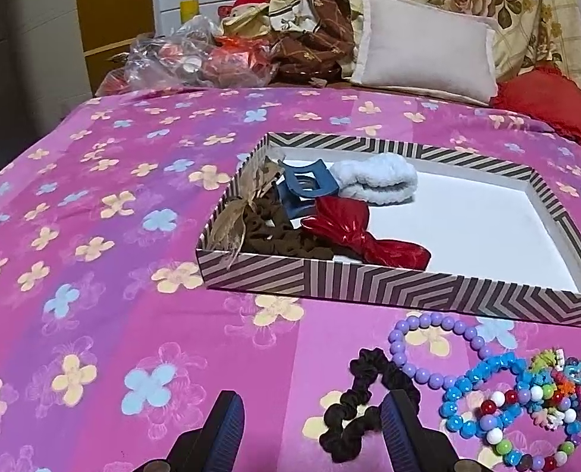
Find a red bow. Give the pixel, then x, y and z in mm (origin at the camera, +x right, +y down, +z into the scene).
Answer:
(362, 236), at (56, 0, 282)

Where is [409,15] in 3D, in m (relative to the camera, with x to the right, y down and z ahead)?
(0.326, -0.669, 0.901)

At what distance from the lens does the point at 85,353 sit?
8.96 inches

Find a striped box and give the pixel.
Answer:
(404, 293)

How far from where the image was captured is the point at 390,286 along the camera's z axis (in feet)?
0.777

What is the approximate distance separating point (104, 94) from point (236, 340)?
0.962 metres

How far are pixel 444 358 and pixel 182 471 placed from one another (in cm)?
19.4

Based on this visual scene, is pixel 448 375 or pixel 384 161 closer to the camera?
pixel 448 375

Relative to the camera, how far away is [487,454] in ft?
0.514

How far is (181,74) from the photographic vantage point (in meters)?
0.900

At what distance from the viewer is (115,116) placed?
648mm

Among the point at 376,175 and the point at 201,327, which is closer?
the point at 201,327

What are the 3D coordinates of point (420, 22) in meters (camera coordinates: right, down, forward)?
(0.353, -0.641, 0.891)

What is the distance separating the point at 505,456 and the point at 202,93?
2.736ft

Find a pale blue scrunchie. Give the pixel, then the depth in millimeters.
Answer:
[374,180], 338 millimeters

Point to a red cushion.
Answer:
(570, 109)

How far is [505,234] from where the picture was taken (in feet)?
1.054

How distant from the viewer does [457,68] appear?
848 mm

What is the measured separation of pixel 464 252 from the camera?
0.299 meters

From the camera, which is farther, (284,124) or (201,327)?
(284,124)

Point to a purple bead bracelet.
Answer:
(433,346)

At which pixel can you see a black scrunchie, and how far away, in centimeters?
(362, 412), 18.6 centimeters

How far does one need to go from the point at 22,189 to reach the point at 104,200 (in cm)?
23.1
